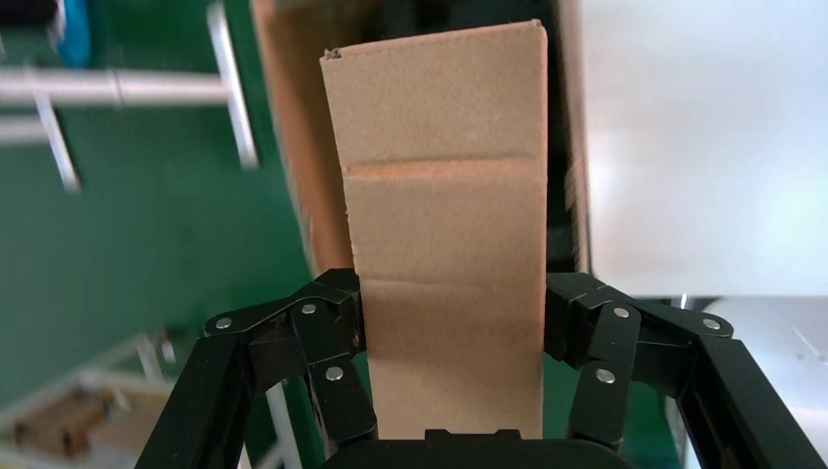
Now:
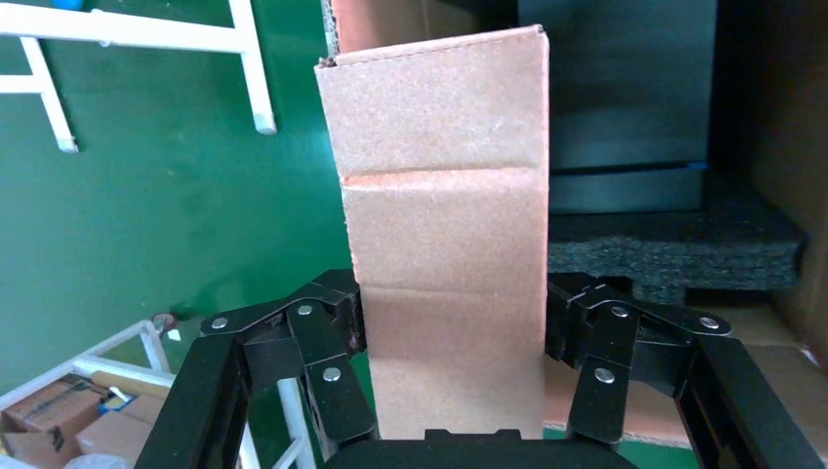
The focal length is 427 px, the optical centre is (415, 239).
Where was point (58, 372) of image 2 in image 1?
[64, 387]
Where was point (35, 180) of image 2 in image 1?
[40, 215]
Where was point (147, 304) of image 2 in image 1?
[144, 320]
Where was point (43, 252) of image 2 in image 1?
[45, 282]
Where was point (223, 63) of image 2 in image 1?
[209, 108]
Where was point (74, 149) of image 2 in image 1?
[78, 188]
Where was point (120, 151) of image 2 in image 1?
[119, 187]
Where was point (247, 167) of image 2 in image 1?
[233, 196]
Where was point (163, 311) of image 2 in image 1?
[158, 327]
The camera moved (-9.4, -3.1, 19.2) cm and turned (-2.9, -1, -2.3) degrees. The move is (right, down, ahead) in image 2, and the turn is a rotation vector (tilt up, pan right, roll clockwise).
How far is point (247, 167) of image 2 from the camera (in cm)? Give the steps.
Match in image 1: (233, 196)
Lens distortion: small
Corrected for the turn = (233, 196) rotated by (2.9, 1, 2.3) degrees = (243, 167)
Parallax in x = 243 - 247 = -4 px, too small to triangulate
Depth by eye ≈ 135.3 cm
